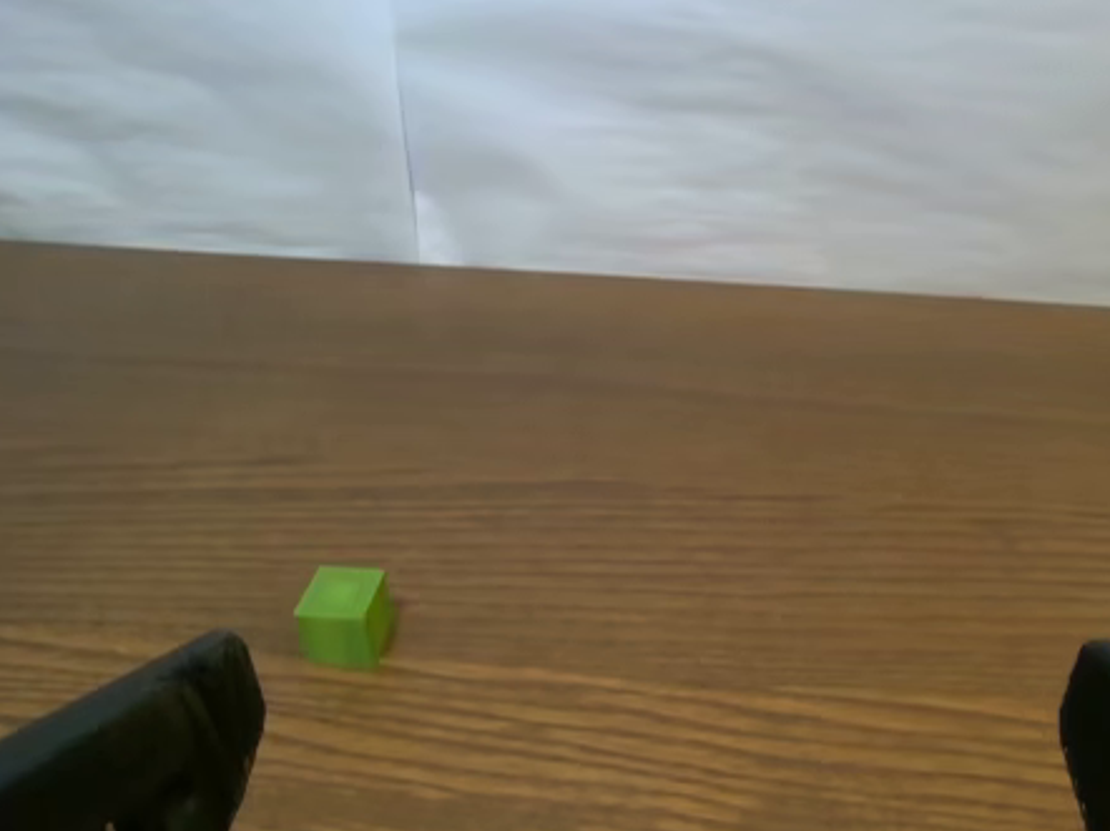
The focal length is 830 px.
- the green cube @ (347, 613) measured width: 3.8 cm.
